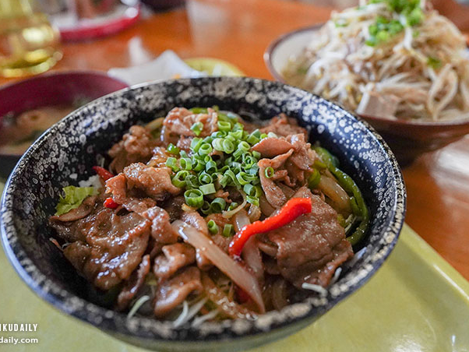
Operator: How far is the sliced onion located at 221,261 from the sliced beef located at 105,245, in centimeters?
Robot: Estimated: 5.4 cm.
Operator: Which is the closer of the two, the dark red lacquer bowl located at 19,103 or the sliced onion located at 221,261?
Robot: That would be the sliced onion.
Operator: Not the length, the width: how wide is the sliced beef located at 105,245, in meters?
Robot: Around 0.038 m across.
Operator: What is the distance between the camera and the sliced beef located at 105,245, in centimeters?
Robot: The camera is 23.1 cm from the sliced beef located at 105,245.
